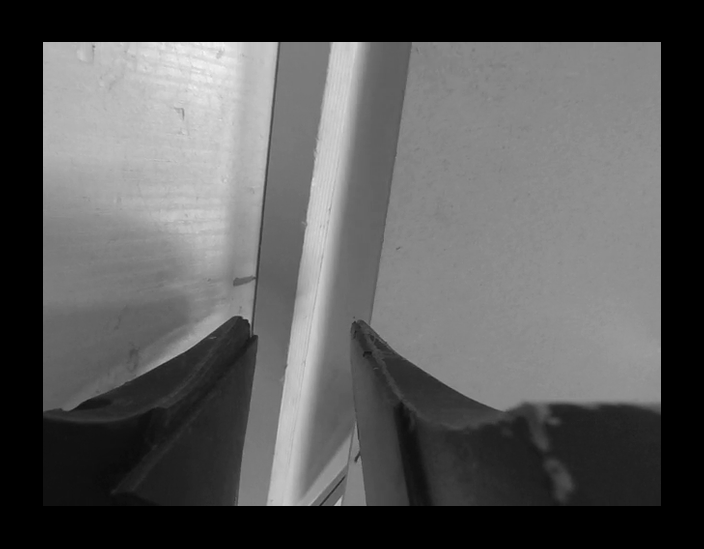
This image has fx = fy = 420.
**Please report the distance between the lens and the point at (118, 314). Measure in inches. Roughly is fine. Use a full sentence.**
The point at (118, 314) is at a depth of 5 inches.

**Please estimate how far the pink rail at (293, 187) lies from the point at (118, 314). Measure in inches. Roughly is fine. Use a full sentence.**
The pink rail at (293, 187) and the point at (118, 314) are 3 inches apart.

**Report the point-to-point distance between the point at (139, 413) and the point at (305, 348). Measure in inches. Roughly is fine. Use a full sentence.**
The 3D distance between the point at (139, 413) and the point at (305, 348) comes to 5 inches.

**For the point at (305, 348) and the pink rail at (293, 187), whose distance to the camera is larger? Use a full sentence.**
When the point at (305, 348) and the pink rail at (293, 187) are compared by camera distance, the farther is the point at (305, 348).

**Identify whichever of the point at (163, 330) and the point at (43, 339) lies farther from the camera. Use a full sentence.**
Comparing the point at (163, 330) with the point at (43, 339), the object at greater depth is the point at (163, 330).

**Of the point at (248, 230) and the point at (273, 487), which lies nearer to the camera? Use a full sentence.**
Comparing the point at (248, 230) and the point at (273, 487), the smaller distance from the camera belongs to the point at (248, 230).

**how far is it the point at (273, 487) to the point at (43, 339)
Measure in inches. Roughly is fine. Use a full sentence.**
The point at (273, 487) and the point at (43, 339) are 6 inches apart.

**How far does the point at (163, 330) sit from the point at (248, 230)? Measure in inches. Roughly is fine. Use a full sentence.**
A straight line from the point at (248, 230) to the point at (163, 330) would be 2 inches long.

